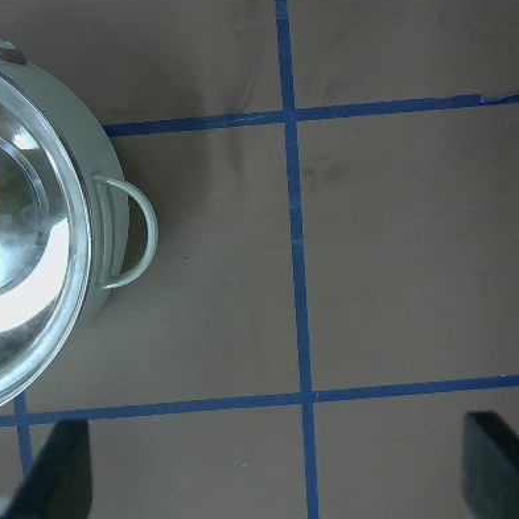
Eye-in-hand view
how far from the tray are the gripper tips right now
not found
How far to go forward till I'm level with the lid?
about 24.2 cm
